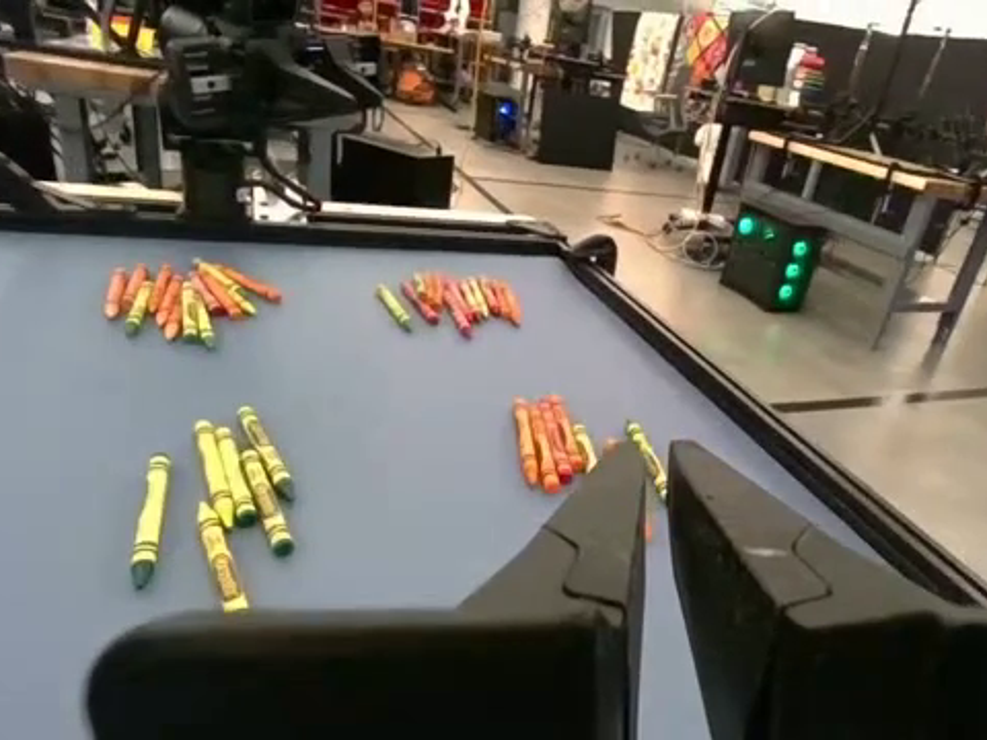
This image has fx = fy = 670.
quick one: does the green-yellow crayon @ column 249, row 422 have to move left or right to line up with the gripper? right
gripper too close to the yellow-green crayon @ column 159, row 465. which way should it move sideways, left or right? right
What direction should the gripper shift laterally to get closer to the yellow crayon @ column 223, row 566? left
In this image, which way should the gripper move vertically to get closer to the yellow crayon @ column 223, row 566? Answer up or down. down
